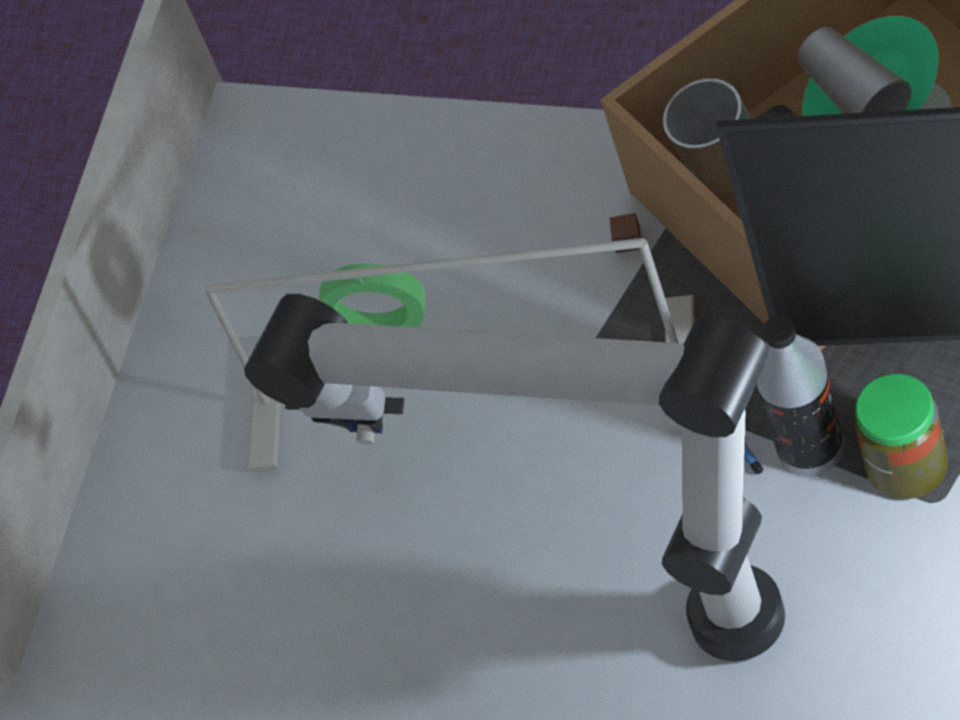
1. camera to the jar at [900, 436] distance pls
Use centimeters. Reply in plain English.
Approximately 349 cm.
2. Which has more distance from the camera: the spot at pixel [518, 100] or the mug at [699, 129]? Reply in plain English.
My answer is the spot at pixel [518, 100].
3. Give the depth of the spot at pixel [702, 222] relative to the camera. Use centimeters. Reply in plain English.
Looks like 369 cm.
4. How much distance separates the camera from the bottle at [799, 401] in centimeters? Reply in plain English.
Around 351 cm.
